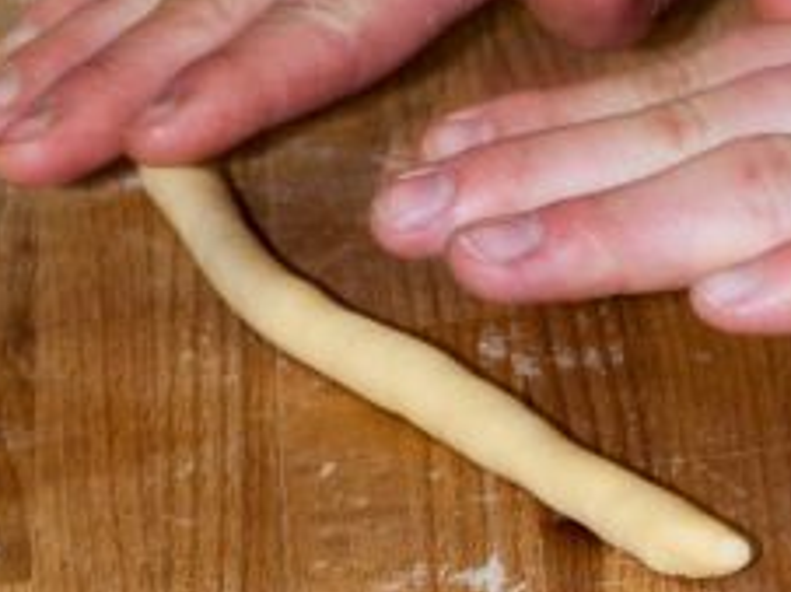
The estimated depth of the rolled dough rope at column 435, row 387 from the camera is 98.4 cm.
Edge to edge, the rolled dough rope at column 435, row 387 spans 1.3 cm.
